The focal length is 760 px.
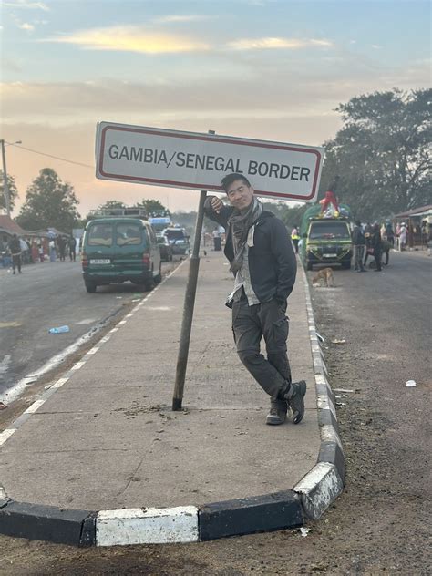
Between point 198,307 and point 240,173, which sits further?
point 198,307

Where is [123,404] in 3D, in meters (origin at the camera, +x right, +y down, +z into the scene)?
(-0.83, 1.04, 6.86)

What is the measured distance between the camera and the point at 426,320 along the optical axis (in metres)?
13.4

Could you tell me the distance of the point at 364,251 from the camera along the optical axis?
90.6ft

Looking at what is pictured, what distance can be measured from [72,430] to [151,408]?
2.80 feet

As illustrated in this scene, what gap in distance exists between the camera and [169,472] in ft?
15.8

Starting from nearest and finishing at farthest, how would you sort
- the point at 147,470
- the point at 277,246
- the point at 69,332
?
the point at 147,470 < the point at 277,246 < the point at 69,332

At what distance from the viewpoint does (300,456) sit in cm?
508

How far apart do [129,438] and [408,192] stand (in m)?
76.4

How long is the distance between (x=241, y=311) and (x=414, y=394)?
8.32 feet

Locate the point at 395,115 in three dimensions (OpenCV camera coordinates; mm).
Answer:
(18309, -17656, 78062)

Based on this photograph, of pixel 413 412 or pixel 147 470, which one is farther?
pixel 413 412

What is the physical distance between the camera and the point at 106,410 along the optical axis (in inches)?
261

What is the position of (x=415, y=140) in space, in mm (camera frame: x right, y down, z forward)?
(19658, -14529, 75375)

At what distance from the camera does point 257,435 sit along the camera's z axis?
5660 mm

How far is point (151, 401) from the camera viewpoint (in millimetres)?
6918

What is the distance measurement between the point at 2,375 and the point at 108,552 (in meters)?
6.15

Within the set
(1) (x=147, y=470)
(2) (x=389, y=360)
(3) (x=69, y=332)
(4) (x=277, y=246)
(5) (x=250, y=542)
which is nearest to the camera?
(5) (x=250, y=542)

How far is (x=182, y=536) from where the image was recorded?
409 centimetres

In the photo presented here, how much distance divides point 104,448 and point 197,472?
0.90 meters

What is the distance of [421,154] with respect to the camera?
76000 mm

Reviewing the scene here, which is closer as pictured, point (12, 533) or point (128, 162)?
point (12, 533)

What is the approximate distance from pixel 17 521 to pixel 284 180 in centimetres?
341
